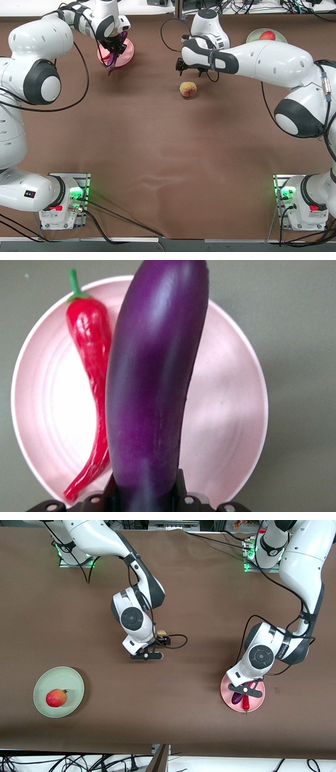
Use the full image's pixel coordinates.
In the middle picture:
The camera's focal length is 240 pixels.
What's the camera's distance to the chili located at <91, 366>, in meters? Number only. 0.174
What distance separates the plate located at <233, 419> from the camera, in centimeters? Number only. 17.8
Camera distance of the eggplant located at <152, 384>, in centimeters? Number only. 8.2
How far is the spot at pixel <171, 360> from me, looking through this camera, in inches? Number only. 3.1
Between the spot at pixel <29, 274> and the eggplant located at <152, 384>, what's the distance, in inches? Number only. 7.3
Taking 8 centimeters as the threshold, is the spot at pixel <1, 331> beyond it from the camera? yes
